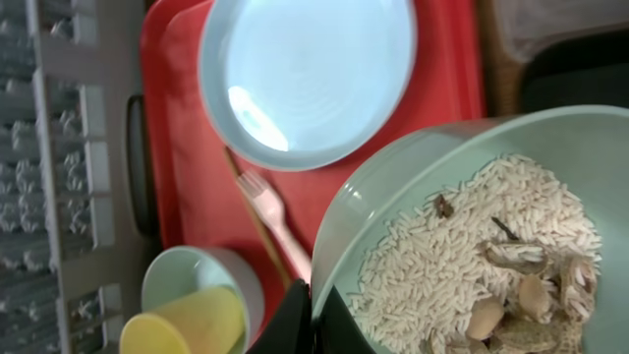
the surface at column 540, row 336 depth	10.2 centimetres.
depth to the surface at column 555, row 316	10.2 centimetres.
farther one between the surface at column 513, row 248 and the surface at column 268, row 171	The surface at column 268, row 171.
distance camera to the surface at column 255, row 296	28.1 centimetres.
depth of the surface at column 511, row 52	21.0 centimetres.
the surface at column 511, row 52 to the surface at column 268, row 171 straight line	20.4 centimetres.
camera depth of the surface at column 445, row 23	22.7 centimetres.
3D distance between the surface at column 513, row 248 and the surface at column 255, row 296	22.5 centimetres.
